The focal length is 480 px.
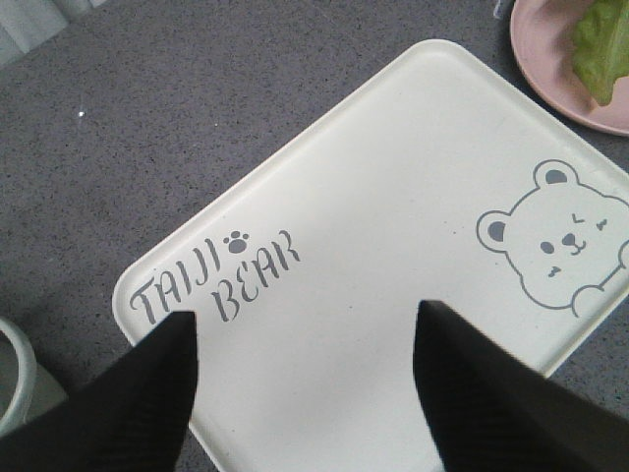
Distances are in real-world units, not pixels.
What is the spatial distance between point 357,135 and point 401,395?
0.21 m

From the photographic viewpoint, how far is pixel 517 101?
421 mm

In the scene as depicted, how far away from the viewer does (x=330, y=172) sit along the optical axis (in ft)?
1.36

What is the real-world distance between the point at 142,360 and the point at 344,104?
1.214 ft

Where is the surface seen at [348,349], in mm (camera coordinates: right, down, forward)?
(34, 100, 362)

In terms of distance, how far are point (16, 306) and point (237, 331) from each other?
18.4 centimetres

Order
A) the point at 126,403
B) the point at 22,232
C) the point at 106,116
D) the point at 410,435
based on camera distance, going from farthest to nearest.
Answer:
1. the point at 106,116
2. the point at 22,232
3. the point at 410,435
4. the point at 126,403

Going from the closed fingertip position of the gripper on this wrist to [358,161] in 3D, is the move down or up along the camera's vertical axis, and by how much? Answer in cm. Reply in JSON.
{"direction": "up", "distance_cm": 7.6}

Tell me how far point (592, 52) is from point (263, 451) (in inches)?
16.81

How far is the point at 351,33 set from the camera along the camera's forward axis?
476 millimetres

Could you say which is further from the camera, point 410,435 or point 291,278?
point 291,278

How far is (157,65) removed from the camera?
480 millimetres

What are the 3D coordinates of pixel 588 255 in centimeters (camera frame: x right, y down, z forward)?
(21.9, 3.1, 37.4)

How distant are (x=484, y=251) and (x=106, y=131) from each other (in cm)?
34.9

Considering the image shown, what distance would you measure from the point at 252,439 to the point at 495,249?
0.757 feet

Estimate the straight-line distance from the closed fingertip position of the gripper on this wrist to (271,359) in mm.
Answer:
256

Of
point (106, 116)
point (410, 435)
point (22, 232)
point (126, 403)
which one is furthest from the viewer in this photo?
point (106, 116)

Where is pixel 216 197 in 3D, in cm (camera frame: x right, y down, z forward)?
(-7.4, -1.5, 41.9)

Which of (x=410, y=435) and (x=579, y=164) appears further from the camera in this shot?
(x=579, y=164)

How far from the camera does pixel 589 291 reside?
1.195ft

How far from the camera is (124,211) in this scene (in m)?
0.42

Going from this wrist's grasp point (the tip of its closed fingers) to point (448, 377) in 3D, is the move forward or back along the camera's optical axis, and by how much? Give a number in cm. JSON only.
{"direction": "back", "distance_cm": 2.3}

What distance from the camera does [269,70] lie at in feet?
1.53

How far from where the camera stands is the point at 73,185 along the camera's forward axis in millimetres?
435

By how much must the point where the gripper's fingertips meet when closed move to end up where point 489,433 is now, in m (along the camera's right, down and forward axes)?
(0.030, 0.005, -0.041)

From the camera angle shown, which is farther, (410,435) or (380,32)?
(380,32)

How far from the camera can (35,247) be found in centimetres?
41.5
